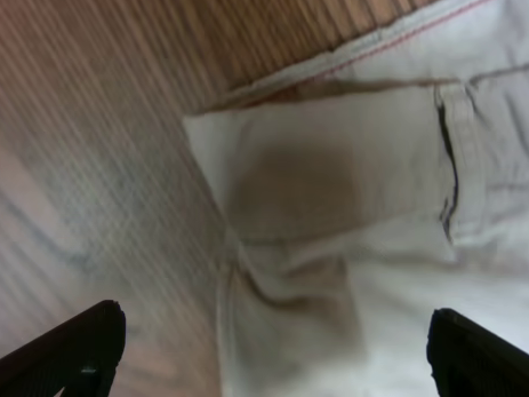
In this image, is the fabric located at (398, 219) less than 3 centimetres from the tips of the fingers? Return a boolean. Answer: false
